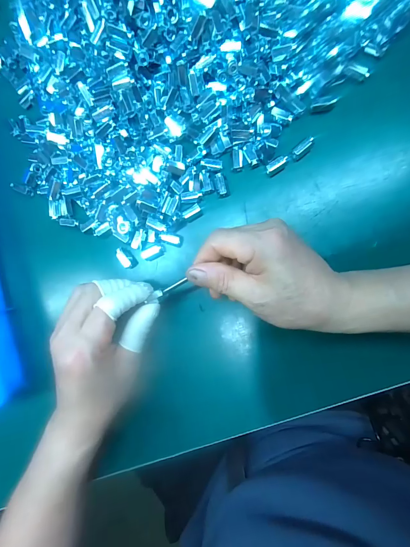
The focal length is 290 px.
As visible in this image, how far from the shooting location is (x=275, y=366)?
0.287m

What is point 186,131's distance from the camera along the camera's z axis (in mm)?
295

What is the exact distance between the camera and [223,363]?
0.300 metres

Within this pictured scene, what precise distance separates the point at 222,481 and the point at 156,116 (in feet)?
1.393

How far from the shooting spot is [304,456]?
0.350 metres

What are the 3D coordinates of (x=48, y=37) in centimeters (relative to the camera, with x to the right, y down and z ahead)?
(-14.7, -22.2, 27.8)

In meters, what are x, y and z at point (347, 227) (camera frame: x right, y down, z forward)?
(0.135, -0.043, 0.280)

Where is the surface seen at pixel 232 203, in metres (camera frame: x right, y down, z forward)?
(0.028, -0.071, 0.299)

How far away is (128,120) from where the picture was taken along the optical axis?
0.284 meters

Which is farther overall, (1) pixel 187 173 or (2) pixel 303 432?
(2) pixel 303 432

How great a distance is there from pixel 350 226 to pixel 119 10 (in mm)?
278

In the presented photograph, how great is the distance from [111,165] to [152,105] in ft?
0.230

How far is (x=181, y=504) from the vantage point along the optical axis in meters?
0.404

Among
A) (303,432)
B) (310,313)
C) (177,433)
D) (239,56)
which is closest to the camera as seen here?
(310,313)

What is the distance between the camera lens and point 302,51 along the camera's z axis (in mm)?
262

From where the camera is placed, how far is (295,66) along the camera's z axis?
26.6cm

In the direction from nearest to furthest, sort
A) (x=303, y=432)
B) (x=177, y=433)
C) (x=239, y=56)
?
1. (x=239, y=56)
2. (x=177, y=433)
3. (x=303, y=432)

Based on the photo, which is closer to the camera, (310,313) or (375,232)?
(310,313)

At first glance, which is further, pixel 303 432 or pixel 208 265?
pixel 303 432

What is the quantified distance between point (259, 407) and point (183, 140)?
0.904 ft

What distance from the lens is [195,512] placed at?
396 millimetres

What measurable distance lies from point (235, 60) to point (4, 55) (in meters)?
0.259

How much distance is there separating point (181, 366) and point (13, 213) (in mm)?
272
